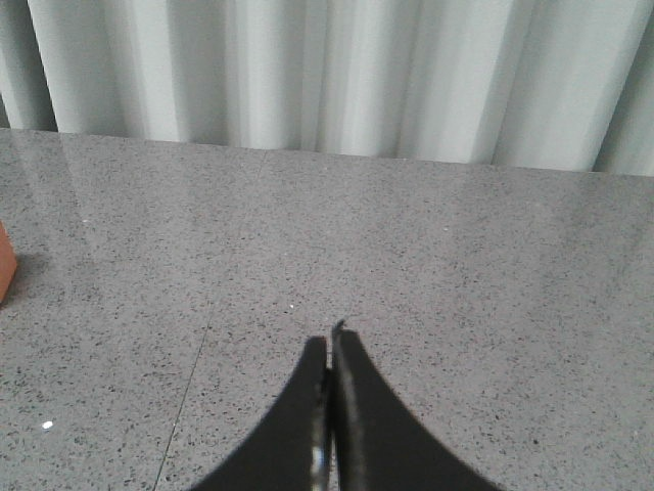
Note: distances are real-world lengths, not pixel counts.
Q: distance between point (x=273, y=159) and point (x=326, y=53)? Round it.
15 centimetres
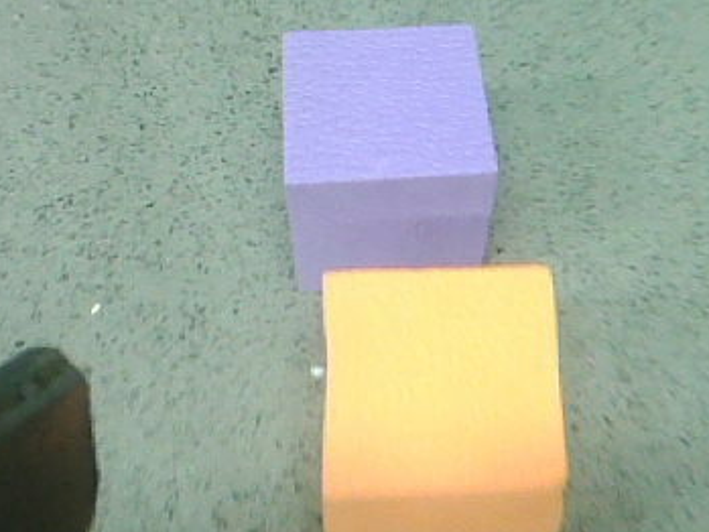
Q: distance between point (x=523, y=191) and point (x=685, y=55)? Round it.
10 centimetres
